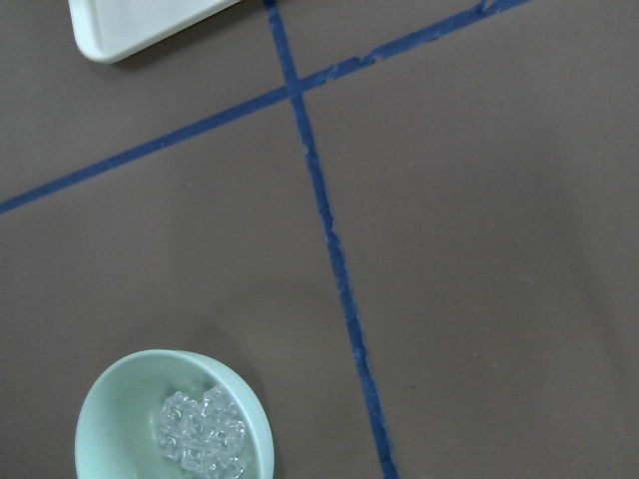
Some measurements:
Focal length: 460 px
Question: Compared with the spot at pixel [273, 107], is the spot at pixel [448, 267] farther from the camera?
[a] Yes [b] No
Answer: b

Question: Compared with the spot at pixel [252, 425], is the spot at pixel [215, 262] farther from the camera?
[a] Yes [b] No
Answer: a

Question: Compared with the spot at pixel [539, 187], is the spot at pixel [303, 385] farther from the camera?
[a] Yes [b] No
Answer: a

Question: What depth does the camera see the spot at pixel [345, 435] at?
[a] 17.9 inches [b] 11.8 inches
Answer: b

